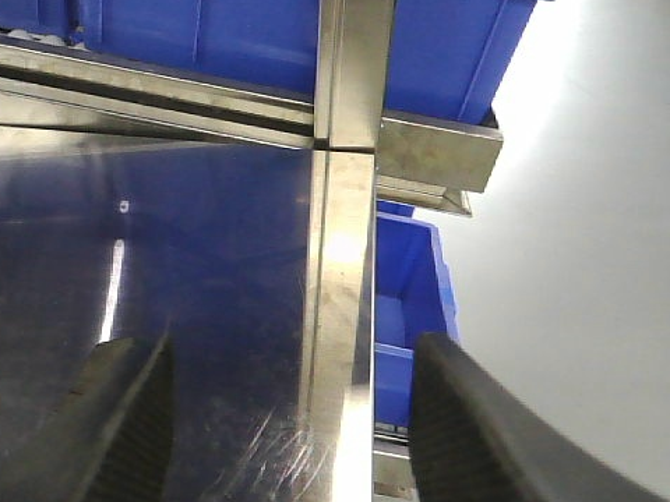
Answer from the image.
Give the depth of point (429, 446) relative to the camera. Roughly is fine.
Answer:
around 4 inches
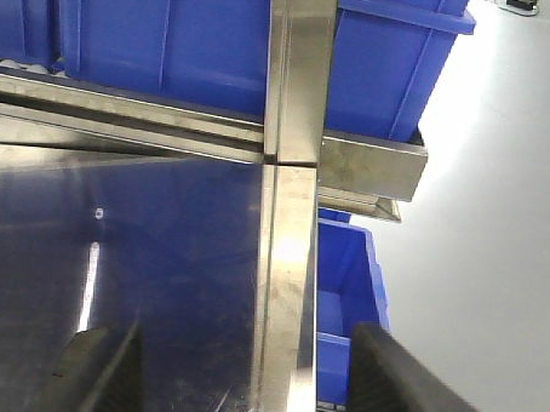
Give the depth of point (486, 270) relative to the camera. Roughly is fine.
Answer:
around 73 inches
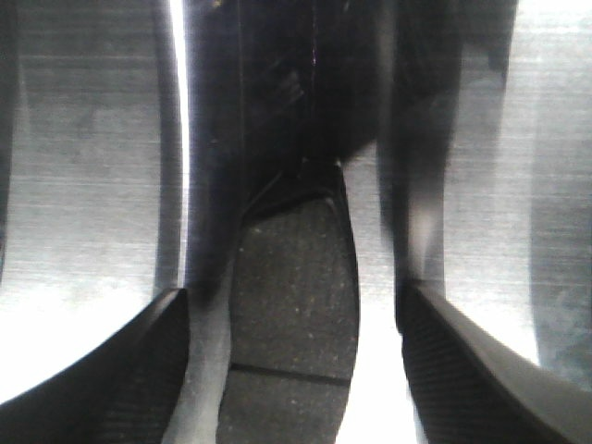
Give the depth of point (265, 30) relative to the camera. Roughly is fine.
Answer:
around 5 inches
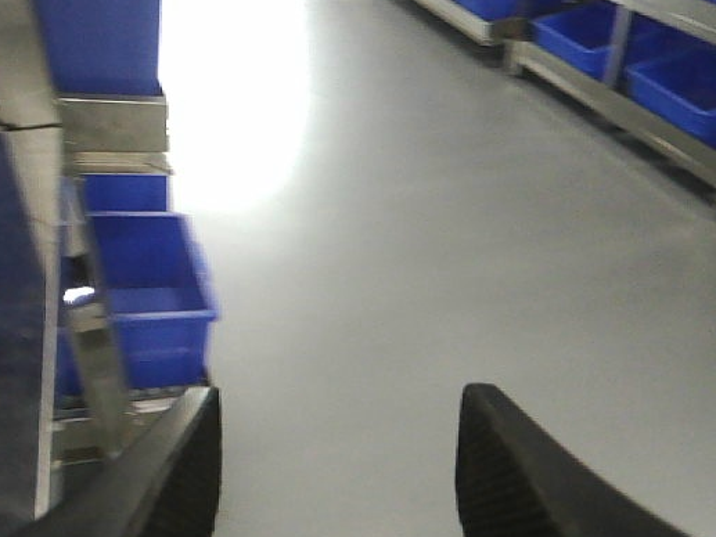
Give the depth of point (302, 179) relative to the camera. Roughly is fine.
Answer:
around 94 inches
